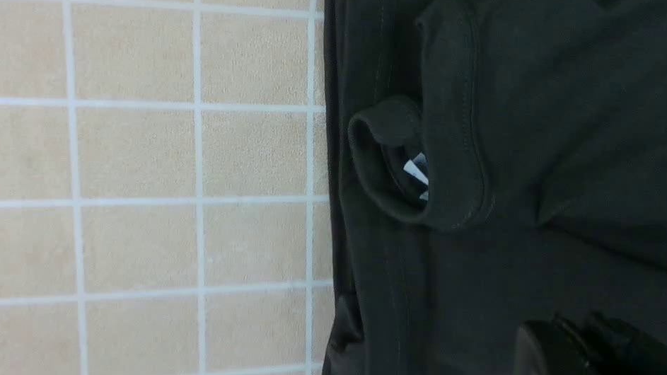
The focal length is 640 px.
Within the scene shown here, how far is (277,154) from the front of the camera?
0.276m

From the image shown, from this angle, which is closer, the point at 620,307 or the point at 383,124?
the point at 383,124

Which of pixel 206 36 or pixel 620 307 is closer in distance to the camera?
pixel 206 36

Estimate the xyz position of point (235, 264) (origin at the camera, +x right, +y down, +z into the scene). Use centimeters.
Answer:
(-4.3, 3.3, 27.6)

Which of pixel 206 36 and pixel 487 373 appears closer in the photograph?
pixel 206 36

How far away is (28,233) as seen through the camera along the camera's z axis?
9.89 inches

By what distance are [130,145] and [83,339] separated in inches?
3.26

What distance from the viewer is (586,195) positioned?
0.845ft

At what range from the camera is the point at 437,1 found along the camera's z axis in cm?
26.4

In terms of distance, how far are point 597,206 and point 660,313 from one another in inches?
3.74

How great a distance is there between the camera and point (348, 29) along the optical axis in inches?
10.43

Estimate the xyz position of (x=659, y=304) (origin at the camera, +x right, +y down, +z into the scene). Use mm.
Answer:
(159, 57, 314)

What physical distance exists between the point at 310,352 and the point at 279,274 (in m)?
0.041

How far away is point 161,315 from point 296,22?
137mm

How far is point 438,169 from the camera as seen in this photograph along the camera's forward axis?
0.809 ft

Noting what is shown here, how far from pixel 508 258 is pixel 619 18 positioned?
0.375 ft

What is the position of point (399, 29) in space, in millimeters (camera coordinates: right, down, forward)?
(27, -66, 270)

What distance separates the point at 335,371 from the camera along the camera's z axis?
0.274 meters

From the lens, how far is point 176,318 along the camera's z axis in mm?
272

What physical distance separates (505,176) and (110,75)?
0.160 metres

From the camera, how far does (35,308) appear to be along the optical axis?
0.839ft
